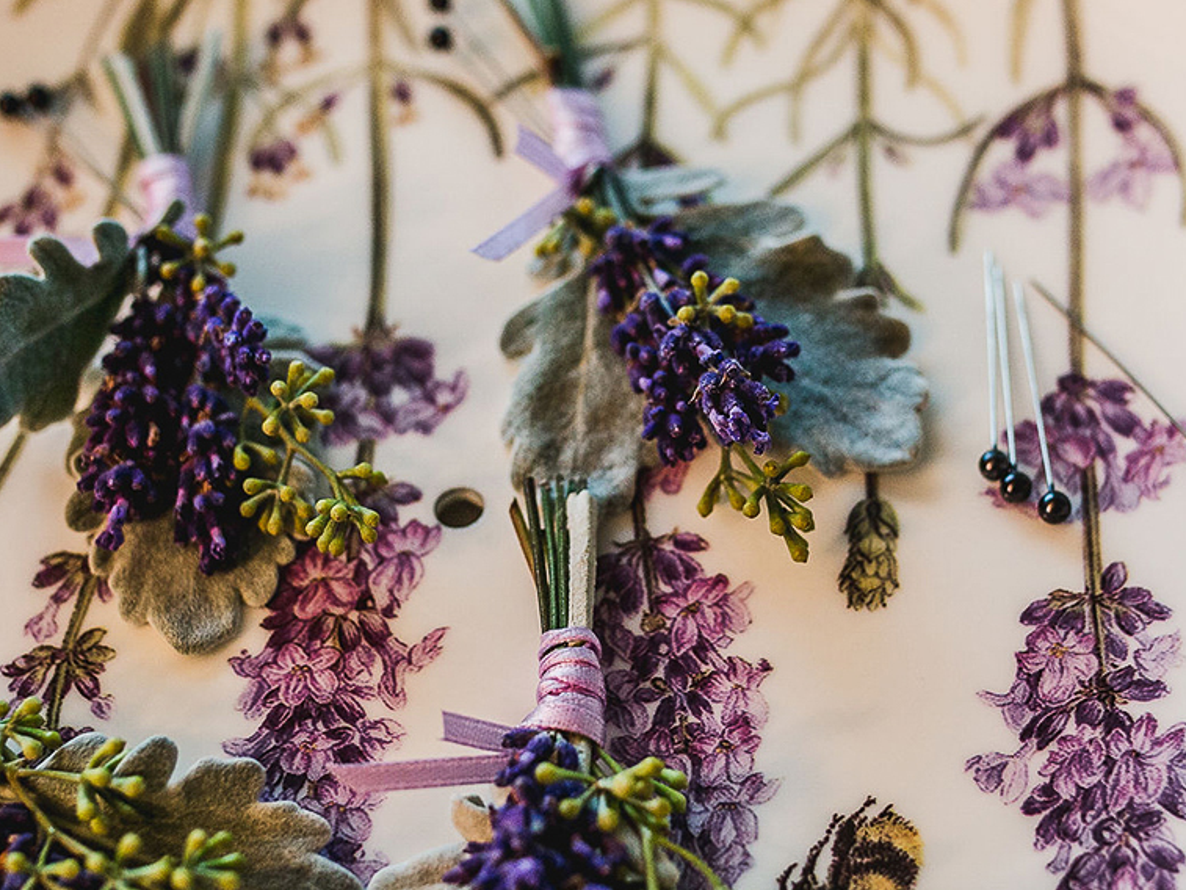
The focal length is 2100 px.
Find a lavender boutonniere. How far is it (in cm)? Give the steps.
Pixel: (690, 328)
Edges: (516, 8), (892, 530)
Size in pixels = sqrt((892 - 516)**2 + (530 - 8)**2) = 643 px
Physical size ~ 9.0 cm
Distance = focal length * physical size / size in pixels = 2100 * 9.0 / 643 = 29.4 cm
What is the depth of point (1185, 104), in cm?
30.9
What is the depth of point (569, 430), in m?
0.293
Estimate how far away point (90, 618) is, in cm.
28.7
